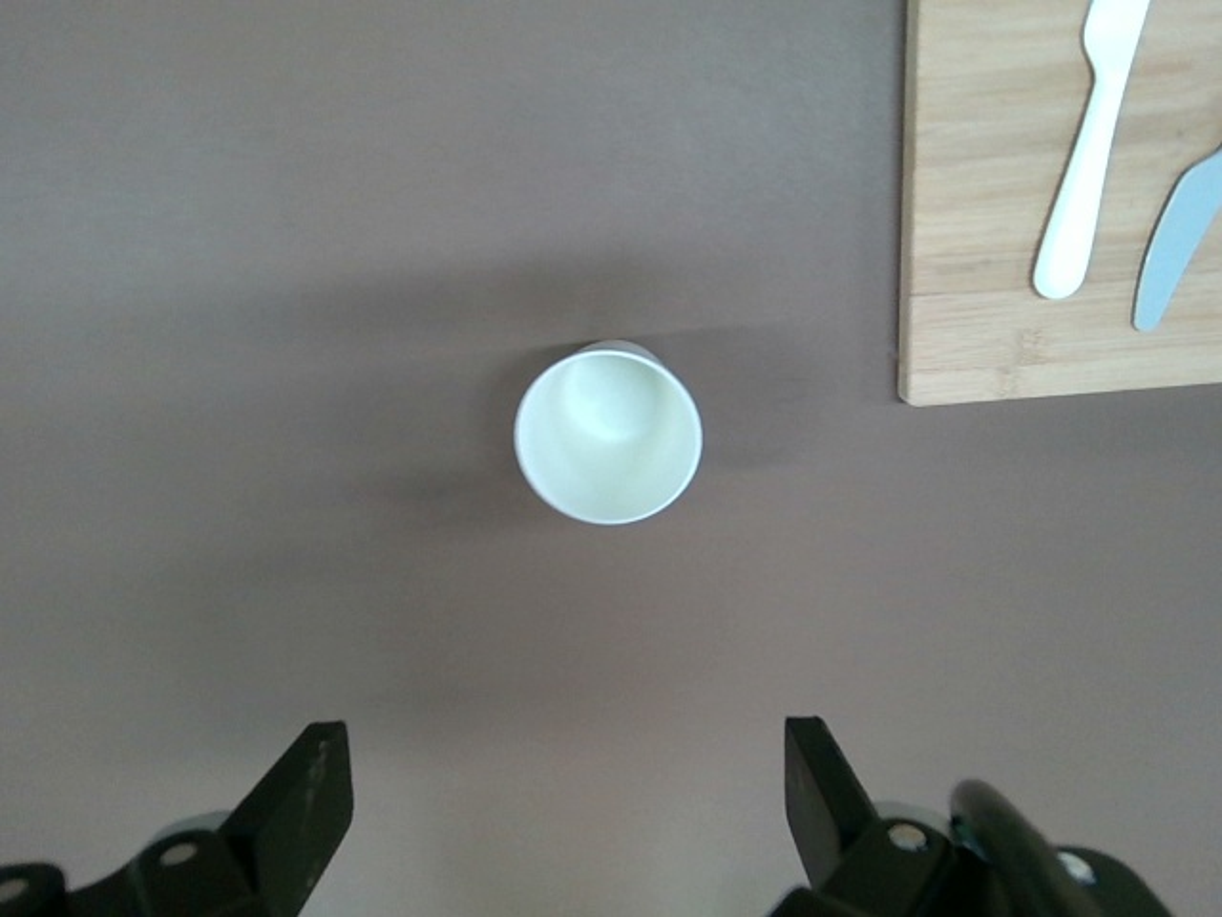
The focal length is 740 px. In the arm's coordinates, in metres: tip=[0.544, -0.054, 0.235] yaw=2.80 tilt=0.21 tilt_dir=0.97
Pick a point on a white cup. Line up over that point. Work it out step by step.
White cup: pixel (608, 438)
Where the gripper would land: (612, 442)
Gap right in the picture: about -0.002 m
Gap up in the picture: about 0.000 m
Picture right, in the arm's axes = (cos(yaw), sin(yaw)) = (cos(2.80), sin(2.80)) = (-0.942, 0.335)
Picture up, in the arm's axes = (-sin(yaw), cos(yaw)) = (-0.335, -0.942)
Move = gap right * picture right + gap up * picture up = -0.002 * (-0.942, 0.335) + 0.000 * (-0.335, -0.942) = (0.002, -0.001) m
New position = tip + move = (0.544, -0.054) + (0.002, -0.001) = (0.546, -0.055) m
Distance to move = sqrt(0.002^2 + (-0.001)^2) = 0.002 m
Lined up before moving (within 0.02 m)? 0.002 < 0.02, so yes
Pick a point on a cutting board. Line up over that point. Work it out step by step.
Cutting board: pixel (999, 71)
Where the gripper would land: (612, 442)
Gap right in the picture: about 0.170 m
Gap up in the picture: about 0.167 m
Picture right, in the arm's axes = (cos(yaw), sin(yaw)) = (cos(2.80), sin(2.80)) = (-0.942, 0.335)
Picture up, in the arm's axes = (-sin(yaw), cos(yaw)) = (-0.335, -0.942)
Move = gap right * picture right + gap up * picture up = 0.170 * (-0.942, 0.335) + 0.167 * (-0.335, -0.942) = (-0.216, -0.100) m
New position = tip + move = (0.544, -0.054) + (-0.216, -0.100) = (0.328, -0.154) m
Distance to move = sqrt((-0.216)^2 + (-0.100)^2) = 0.238 m
Lined up before moving (within 0.02 m)? 0.238 >= 0.02, so no
